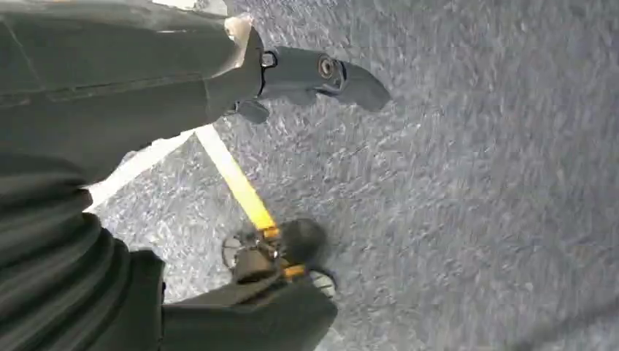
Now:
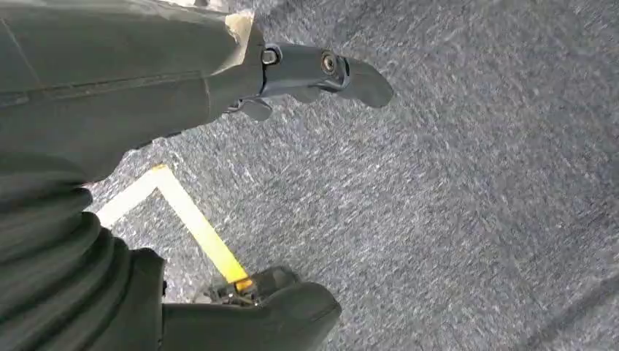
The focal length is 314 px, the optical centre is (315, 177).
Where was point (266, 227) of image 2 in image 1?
[296, 179]
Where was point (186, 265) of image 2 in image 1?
[219, 209]
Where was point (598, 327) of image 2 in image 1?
out of view
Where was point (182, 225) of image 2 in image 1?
[216, 171]
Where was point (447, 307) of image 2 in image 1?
[475, 278]
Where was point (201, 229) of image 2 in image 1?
[233, 177]
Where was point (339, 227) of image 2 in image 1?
[370, 186]
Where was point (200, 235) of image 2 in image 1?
[232, 181]
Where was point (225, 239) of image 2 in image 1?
[256, 188]
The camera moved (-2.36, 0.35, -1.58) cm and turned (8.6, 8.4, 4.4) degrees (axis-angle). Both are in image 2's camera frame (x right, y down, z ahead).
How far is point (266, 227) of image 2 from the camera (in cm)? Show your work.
In image 1: (296, 179)
Lens distortion: small
Without the rotation = (296, 179) rotated by (-8.6, -8.4, -4.4) degrees = (251, 230)
Shift in x = 251 − 266 = -15 px
Pixels from centre = 251 − 315 = -64 px
Depth = (focal length × move right − pixels from centre × move ahead) ÷ shift = (314 × (-2.36) − (-64) × (-1.58)) ÷ (-15) = (-741.04 − 101.12) ÷ (-15) = -842.16 ÷ (-15) = 56.1 cm
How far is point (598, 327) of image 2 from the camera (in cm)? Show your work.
In image 1: out of view, so can't triangulate
Depth by eye ≈ 52.0 cm
